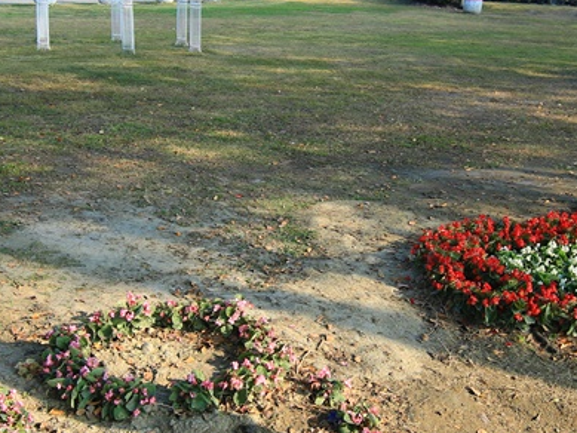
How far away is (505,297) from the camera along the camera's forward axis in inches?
185

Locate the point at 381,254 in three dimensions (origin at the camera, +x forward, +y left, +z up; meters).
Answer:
(5.78, -0.64, -0.26)

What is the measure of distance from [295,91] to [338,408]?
347 inches

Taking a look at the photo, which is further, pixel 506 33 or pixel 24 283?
pixel 506 33

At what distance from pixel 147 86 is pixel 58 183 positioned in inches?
200

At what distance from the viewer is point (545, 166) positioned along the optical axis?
8.36 m

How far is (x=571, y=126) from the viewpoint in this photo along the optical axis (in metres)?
10.5

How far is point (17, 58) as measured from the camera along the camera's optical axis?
45.9ft

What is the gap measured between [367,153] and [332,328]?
418 centimetres

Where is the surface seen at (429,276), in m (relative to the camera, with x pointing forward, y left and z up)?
(5.24, -0.87, -0.37)

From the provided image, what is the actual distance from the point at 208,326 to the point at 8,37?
46.1 ft

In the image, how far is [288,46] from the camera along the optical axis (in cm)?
1778

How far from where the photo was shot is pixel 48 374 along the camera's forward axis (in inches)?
154

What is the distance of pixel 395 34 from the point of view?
71.0 ft

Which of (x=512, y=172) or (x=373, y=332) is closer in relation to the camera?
(x=373, y=332)

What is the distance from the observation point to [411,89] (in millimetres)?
12866

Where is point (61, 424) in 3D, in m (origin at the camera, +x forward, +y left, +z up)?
(3.60, 0.96, -0.89)

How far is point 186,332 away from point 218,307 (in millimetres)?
218

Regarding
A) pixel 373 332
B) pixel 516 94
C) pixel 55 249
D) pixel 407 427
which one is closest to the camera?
pixel 407 427

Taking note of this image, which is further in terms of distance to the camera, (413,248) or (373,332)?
(413,248)

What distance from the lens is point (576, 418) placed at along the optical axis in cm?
387

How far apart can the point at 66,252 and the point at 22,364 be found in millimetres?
1553

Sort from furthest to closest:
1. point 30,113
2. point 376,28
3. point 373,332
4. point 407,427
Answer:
point 376,28, point 30,113, point 373,332, point 407,427
